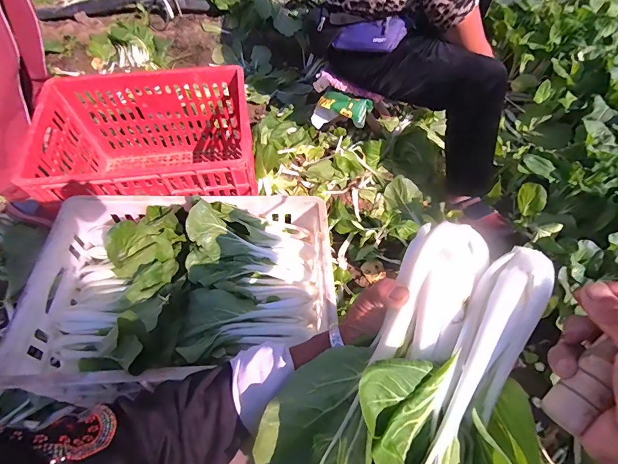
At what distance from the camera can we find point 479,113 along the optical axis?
2.959 feet

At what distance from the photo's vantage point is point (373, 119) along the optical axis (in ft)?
3.98

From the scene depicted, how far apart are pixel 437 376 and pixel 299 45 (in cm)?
169.5

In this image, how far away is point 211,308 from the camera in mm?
556

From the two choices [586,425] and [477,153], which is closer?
[586,425]

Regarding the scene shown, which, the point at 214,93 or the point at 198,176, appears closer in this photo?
the point at 198,176

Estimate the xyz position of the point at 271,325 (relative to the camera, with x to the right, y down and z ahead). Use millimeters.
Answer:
(-65, 162, 593)

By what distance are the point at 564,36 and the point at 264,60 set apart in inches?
48.95

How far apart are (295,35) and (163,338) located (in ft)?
5.07

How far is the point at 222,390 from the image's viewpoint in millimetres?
308

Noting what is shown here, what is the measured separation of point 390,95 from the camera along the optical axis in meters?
1.00

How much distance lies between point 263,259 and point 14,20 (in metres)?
0.99

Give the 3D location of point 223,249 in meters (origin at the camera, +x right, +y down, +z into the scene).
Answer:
(-0.150, 0.031, 0.596)

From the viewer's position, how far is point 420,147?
1109 millimetres

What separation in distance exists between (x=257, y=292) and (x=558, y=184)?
967 millimetres

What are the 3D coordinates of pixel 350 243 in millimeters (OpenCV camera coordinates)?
(120, 32, 1002)

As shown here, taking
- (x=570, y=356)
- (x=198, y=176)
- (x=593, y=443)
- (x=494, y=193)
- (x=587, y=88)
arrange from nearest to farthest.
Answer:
1. (x=593, y=443)
2. (x=570, y=356)
3. (x=198, y=176)
4. (x=494, y=193)
5. (x=587, y=88)

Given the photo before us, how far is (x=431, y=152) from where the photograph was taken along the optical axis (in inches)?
43.40

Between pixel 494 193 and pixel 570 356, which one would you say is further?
pixel 494 193

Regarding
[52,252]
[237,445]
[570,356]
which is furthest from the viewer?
[52,252]

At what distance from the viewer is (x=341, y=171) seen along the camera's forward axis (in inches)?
44.97

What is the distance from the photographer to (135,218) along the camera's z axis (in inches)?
27.08

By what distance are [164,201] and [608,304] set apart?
0.66 metres
